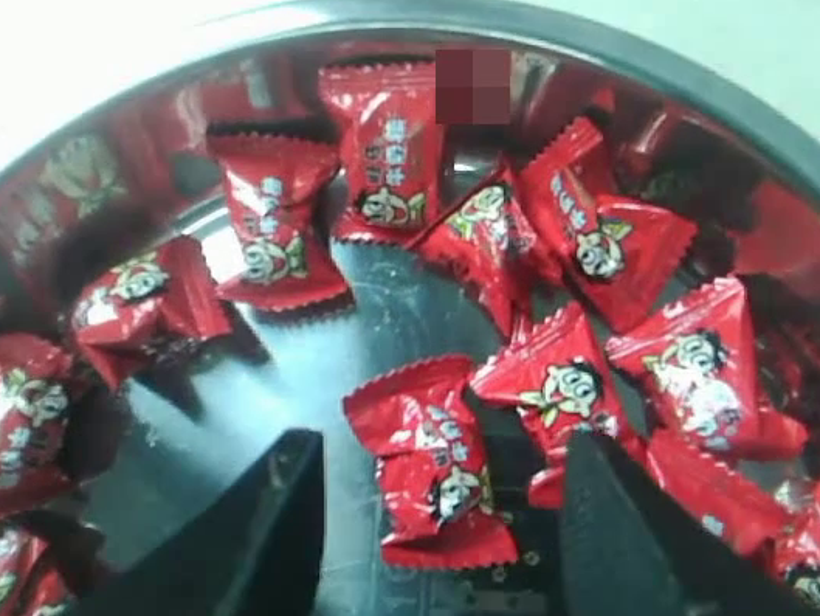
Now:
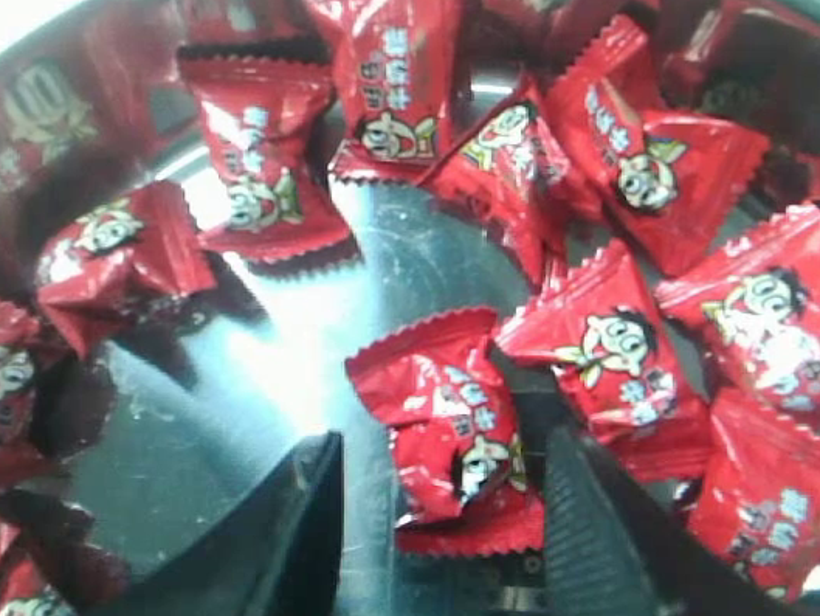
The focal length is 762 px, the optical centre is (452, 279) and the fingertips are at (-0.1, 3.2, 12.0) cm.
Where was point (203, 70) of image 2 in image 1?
[228, 145]
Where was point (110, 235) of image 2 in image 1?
[142, 285]
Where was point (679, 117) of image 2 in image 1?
[626, 203]
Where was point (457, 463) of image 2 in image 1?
[435, 489]
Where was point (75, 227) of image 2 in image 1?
[110, 276]
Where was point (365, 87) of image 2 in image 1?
[367, 166]
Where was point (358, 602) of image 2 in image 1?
[343, 613]
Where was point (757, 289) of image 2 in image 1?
[687, 347]
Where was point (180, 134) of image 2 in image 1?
[199, 196]
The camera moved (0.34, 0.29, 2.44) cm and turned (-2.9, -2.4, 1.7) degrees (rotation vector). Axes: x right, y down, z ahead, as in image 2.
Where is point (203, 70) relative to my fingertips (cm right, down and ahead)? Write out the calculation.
Match in image 1: (228, 145)
Lens distortion: small
With the camera's turn undone = (228, 145) rotated by (2.9, 2.4, -1.7) degrees = (256, 113)
Disparity in x = 256 - 203 = 53 px
Pixels from centre = 256 - 452 = -196 px
Depth = (focal length * move right - pixels from centre * move ahead) / disparity = (762 * 0.34 - (-196) * 2.44) / 53 = (259.08 - (-478.24)) / 53 = 737.32 / 53 = 13.9 cm
Right of the camera = (x - centre x) * depth / focal length = (203 - 452) * 13.9 / 762 = -4.5 cm
Down from the camera = (y - centre y) * depth / focal length = (70 - 279) * 13.9 / 762 = -3.8 cm
From the fingertips = (right, down, depth) - fingertips = (-4.5, -3.8, 13.9) - (-0.1, 3.2, 12.0) = (-4.4, -7.0, 1.9) cm
Between the fingers? no
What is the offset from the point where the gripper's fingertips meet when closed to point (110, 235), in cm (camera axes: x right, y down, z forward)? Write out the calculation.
Match in image 1: (142, 285)
Lens distortion: small
With the camera's turn undone = (142, 285) rotated by (2.9, 2.4, -1.7) degrees = (178, 255)
Disparity in x = 178 - 110 = 68 px
Pixels from centre = 178 - 452 = -274 px
Depth = (focal length * move right - pixels from centre * move ahead) / disparity = (762 * 0.34 - (-274) * 2.44) / 68 = (259.08 - (-668.56)) / 68 = 927.64 / 68 = 13.6 cm
Right of the camera = (x - centre x) * depth / focal length = (110 - 452) * 13.6 / 762 = -6.1 cm
Down from the camera = (y - centre y) * depth / focal length = (235 - 279) * 13.6 / 762 = -0.8 cm
From the fingertips = (right, down, depth) - fingertips = (-6.1, -0.8, 13.6) - (-0.1, 3.2, 12.0) = (-6.0, -4.0, 1.6) cm
Between the fingers? no
